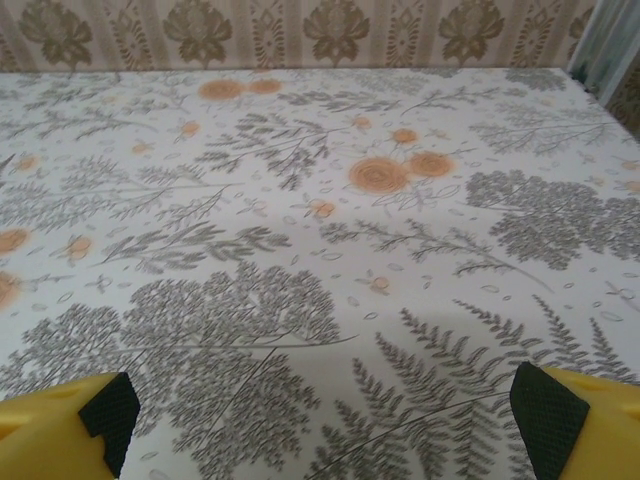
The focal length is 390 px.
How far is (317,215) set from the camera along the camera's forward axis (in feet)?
0.811

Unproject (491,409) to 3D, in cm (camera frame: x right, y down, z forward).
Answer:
(7.3, 7.3, 16.7)

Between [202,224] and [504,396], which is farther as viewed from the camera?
[202,224]

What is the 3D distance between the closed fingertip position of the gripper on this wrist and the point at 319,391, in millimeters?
85

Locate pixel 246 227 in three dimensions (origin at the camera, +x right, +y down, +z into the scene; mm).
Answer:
(-47, -7, 240)

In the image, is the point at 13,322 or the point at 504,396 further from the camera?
the point at 13,322

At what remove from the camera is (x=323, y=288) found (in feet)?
0.687

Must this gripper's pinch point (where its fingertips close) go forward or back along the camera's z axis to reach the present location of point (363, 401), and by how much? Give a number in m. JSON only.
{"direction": "forward", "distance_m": 0.076}

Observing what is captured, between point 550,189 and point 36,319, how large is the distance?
31.9cm

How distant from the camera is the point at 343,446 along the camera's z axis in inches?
6.16

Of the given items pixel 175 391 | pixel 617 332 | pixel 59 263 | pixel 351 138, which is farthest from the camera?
pixel 351 138

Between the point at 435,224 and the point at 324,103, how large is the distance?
16.3 centimetres

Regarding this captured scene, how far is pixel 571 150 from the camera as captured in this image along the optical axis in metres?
0.300

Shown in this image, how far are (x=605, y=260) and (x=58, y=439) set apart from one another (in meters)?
0.263

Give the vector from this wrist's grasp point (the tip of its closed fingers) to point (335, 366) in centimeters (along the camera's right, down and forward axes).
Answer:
(0.5, 2.3, 8.7)

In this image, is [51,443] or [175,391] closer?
[51,443]

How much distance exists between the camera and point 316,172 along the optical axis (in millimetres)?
277

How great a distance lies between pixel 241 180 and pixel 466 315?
0.551 ft

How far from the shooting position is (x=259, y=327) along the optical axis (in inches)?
7.60

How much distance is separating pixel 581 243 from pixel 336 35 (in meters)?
0.303

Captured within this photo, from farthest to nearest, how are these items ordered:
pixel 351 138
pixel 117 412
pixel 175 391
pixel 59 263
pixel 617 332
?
pixel 351 138
pixel 59 263
pixel 617 332
pixel 175 391
pixel 117 412

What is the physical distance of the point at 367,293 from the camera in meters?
0.207

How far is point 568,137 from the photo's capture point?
1.022ft

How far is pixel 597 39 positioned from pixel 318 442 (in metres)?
0.474

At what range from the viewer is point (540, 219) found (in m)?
0.247

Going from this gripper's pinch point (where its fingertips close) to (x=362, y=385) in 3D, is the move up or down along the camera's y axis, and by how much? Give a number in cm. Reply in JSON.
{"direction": "down", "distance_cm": 2.9}

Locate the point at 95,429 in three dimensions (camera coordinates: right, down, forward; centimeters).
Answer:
(-4.5, 3.8, 7.7)
